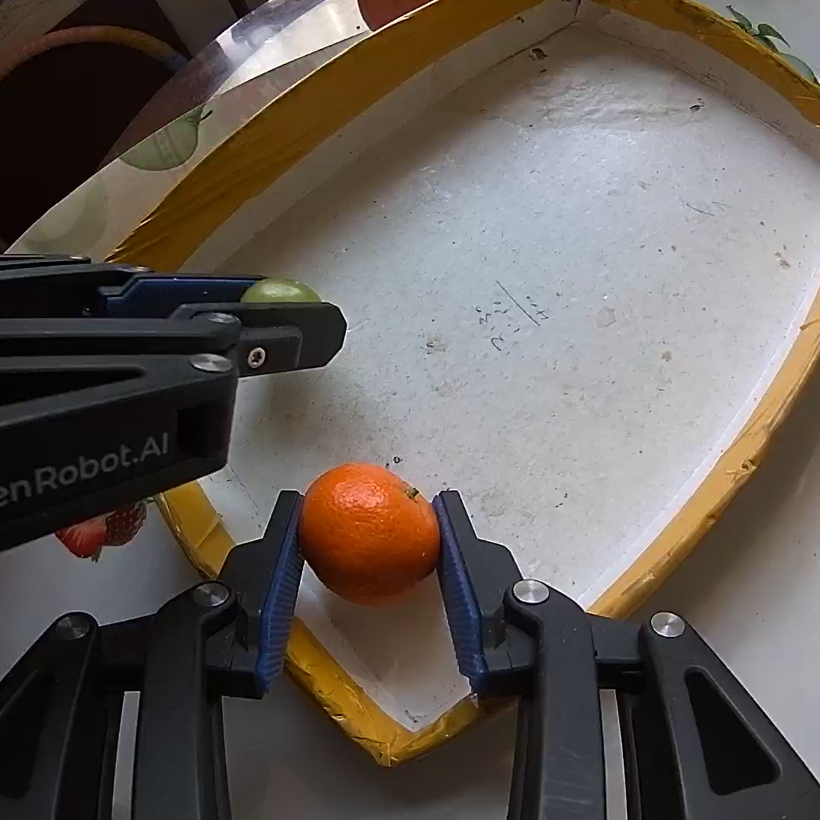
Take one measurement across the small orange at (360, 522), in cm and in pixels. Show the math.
True size ~ 3.4 cm
Endpoints: (324, 473), (411, 590)
Size in the image = sqrt((411 - 324)**2 + (590 - 473)**2) = 146 px
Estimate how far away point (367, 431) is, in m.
0.144
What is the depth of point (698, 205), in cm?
13.9
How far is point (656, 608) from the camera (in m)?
0.101
